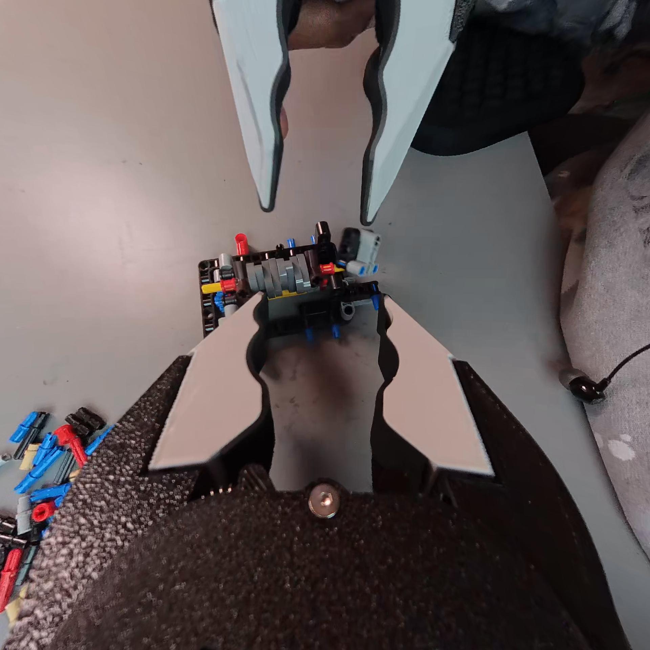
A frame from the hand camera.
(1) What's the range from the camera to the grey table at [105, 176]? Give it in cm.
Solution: 20.1cm
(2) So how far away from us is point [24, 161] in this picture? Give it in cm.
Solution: 20.3cm
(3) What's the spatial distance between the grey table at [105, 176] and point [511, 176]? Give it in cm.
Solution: 30.7cm
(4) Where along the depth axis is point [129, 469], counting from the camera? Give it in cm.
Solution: 6.0cm
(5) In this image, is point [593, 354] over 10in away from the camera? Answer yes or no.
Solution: No
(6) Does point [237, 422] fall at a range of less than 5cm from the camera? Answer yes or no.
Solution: No
